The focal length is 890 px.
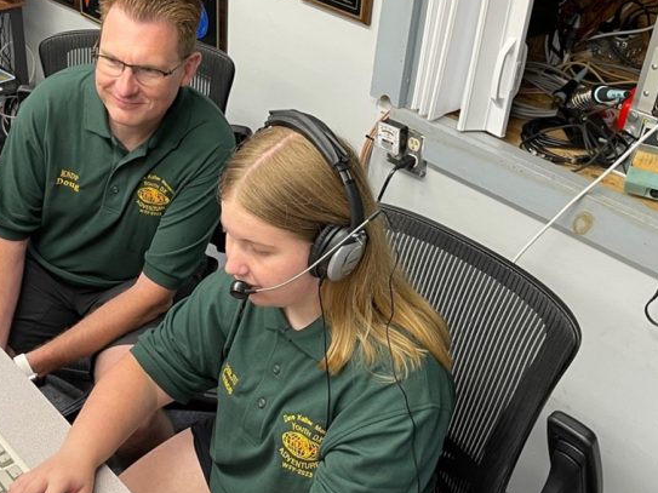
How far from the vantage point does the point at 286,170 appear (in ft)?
3.53

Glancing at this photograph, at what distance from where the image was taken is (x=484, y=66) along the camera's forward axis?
1.85m

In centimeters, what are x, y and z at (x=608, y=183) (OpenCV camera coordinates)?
(51, -12, 171)

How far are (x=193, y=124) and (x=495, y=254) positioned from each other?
663mm

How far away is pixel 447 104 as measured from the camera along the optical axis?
1.91 m

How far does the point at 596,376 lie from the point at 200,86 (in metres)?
1.03

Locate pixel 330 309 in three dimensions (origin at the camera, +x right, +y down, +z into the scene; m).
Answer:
(0.00, 0.08, 1.15)

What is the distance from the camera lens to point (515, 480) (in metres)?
2.06

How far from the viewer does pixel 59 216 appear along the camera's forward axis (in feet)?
5.79

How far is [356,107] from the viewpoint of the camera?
6.67 feet

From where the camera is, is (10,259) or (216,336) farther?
(10,259)

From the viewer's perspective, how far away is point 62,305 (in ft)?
5.99

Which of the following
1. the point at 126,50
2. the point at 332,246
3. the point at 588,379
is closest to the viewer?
the point at 332,246

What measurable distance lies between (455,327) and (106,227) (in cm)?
74

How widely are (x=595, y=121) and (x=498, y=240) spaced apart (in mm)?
309

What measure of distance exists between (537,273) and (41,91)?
105cm

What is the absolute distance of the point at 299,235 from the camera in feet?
3.58

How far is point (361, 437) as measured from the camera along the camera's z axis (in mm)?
1097

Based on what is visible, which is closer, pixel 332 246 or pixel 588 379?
pixel 332 246

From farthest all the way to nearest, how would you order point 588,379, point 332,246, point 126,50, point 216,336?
1. point 588,379
2. point 126,50
3. point 216,336
4. point 332,246

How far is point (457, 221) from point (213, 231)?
52 centimetres

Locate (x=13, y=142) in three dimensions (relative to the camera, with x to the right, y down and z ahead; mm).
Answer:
(-617, -204, 1676)

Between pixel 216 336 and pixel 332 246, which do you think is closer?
pixel 332 246
